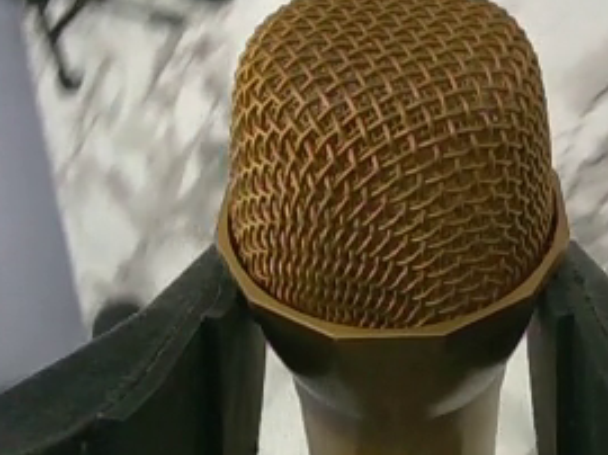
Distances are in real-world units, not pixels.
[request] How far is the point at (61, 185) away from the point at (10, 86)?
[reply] 13.9 cm
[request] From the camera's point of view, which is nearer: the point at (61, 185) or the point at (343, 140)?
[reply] the point at (343, 140)
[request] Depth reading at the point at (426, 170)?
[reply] 10.6 cm
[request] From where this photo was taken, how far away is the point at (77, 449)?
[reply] 7.3 cm
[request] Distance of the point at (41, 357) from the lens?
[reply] 84.3 cm
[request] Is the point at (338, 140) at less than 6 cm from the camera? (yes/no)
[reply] no
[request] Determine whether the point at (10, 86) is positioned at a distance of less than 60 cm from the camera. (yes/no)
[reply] no
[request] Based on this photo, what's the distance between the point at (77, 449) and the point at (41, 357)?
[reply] 80.4 cm
